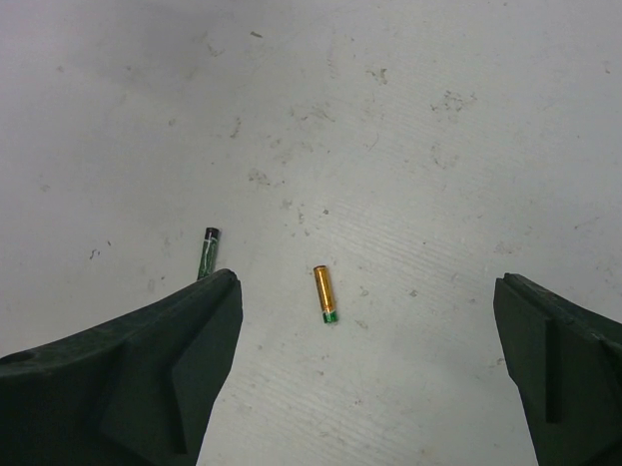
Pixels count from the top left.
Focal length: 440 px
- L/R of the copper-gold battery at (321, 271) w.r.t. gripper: left
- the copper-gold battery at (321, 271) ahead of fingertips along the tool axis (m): 0.103
